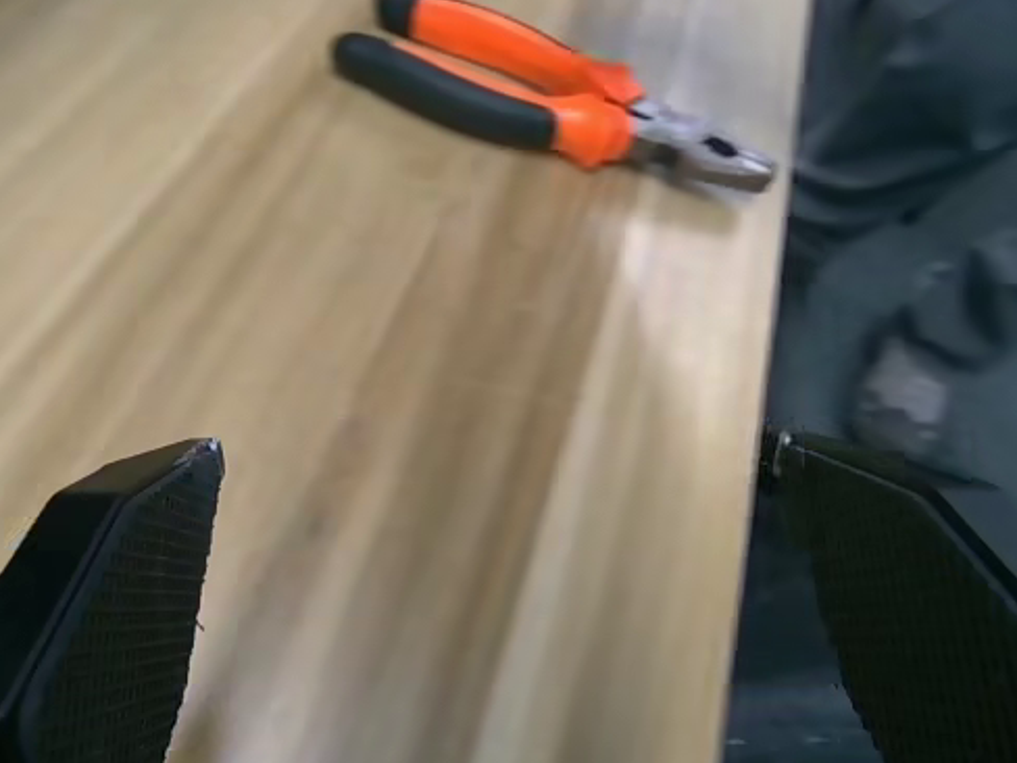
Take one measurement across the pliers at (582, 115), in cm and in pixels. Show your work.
Real size ≈ 14.4 cm
Edge pixels: (405, 42), (761, 189)
Apparent size = √((761 - 405)² + (189 - 42)²) = 385 px
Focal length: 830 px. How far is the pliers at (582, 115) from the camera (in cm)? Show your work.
Depth = focal length · real size / apparent size = 830 · 14.4 / 385 = 31.0 cm
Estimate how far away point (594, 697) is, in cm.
19.7
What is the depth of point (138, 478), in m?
0.084
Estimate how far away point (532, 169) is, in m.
0.292
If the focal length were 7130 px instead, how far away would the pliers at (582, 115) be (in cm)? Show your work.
Depth = focal length · real size / apparent size = 7130 · 14.4 / 385 = 266.7 cm
